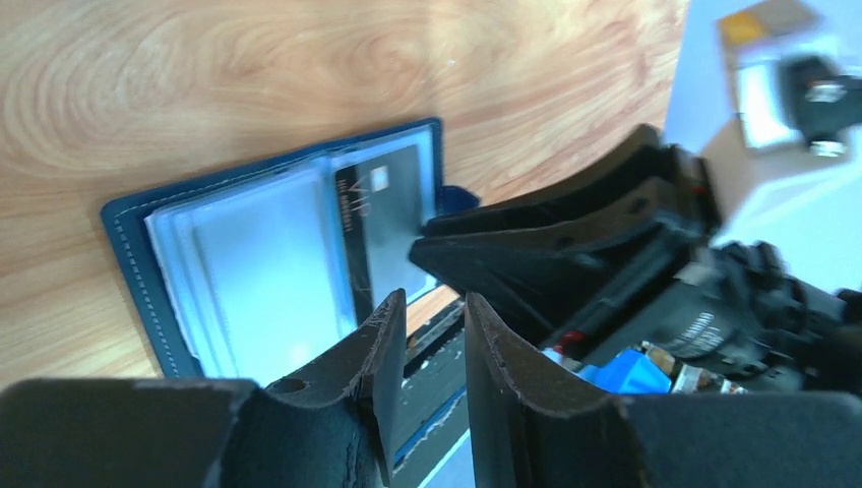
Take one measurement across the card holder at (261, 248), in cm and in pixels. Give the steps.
Physical size ≈ 13.5 cm
Edge pixels: (136, 306), (421, 227)
Apparent size = √((421 - 136)² + (306 - 227)²) = 296 px
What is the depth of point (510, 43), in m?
0.278
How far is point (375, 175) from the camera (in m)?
0.206
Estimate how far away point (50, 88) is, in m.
0.116
